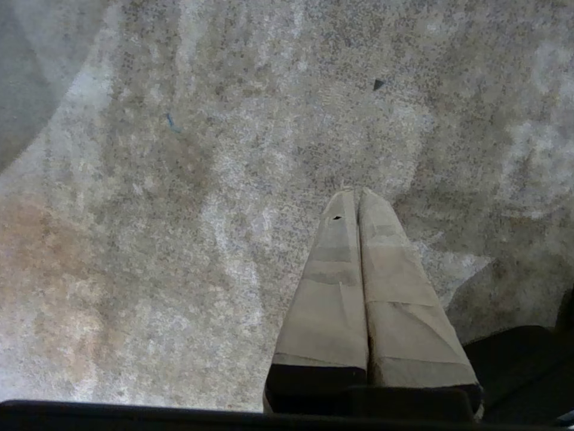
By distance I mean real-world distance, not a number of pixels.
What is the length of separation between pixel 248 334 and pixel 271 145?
265 millimetres

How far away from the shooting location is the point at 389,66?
436 millimetres

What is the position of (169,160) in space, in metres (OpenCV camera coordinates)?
(-0.146, -0.068, 0.498)

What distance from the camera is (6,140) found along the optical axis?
0.520 m

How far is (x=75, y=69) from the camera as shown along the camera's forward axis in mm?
485

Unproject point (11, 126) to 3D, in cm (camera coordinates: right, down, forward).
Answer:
(-34.5, -11.2, 51.4)

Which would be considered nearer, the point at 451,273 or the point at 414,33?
the point at 414,33

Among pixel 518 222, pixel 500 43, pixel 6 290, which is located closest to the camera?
pixel 500 43

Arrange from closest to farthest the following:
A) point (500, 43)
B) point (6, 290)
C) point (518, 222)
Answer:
point (500, 43) < point (518, 222) < point (6, 290)

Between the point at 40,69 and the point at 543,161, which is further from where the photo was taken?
the point at 40,69

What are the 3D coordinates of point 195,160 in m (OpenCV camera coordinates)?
(-0.113, -0.068, 0.493)

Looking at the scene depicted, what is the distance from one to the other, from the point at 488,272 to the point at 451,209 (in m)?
0.101

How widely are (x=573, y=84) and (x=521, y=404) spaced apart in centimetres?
35.3

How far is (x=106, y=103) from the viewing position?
49.0 centimetres

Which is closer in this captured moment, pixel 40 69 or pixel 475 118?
pixel 475 118

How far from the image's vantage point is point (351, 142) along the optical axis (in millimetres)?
463

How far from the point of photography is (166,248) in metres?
0.529

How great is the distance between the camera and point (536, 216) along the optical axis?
0.456 m

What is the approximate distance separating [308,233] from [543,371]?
29.1 centimetres

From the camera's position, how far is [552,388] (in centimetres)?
28.4

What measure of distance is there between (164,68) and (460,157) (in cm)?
36.8

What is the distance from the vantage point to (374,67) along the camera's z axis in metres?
0.439

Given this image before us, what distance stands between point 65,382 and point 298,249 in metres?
0.422
